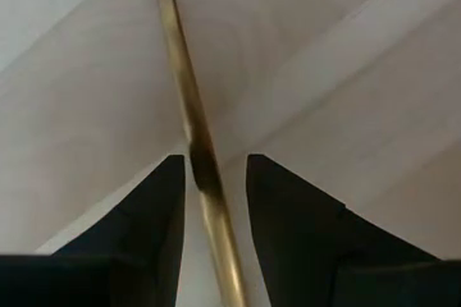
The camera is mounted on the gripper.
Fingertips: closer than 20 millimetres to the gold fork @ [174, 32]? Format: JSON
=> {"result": false}
